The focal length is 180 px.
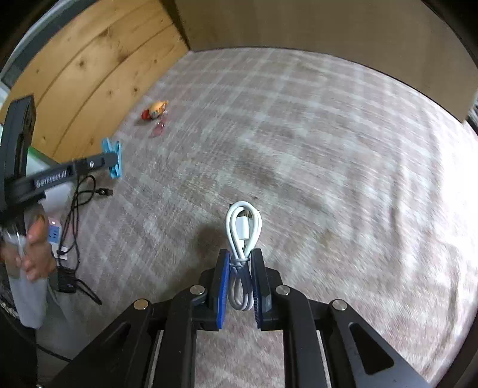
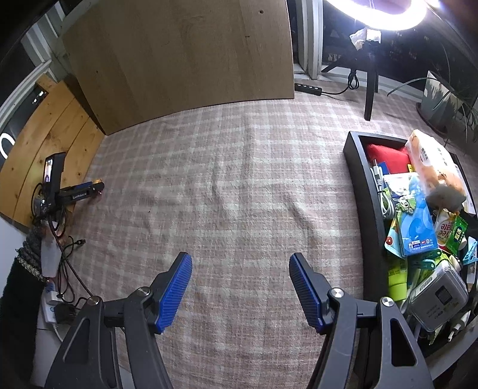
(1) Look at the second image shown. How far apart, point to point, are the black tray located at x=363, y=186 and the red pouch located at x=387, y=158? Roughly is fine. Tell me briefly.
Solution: Straight line: 3 inches.
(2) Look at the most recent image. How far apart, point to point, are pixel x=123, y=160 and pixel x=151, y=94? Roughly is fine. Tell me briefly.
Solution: approx 7 inches
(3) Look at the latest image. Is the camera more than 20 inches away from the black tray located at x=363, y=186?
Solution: Nope
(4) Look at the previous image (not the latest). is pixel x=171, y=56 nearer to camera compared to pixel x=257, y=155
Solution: Nope
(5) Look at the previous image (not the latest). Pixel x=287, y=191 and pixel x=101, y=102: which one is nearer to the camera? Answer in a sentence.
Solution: It looks like pixel x=287, y=191 is nearer.
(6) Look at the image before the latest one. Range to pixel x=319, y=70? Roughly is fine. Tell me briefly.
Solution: Approximately 7 inches.
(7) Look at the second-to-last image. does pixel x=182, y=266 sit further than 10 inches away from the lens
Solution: Nope
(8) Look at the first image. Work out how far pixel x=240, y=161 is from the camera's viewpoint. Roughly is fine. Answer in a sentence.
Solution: Pixel x=240, y=161 sits about 7 inches away.
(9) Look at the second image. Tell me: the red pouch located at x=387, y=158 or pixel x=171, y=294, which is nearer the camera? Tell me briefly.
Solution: Closer: pixel x=171, y=294
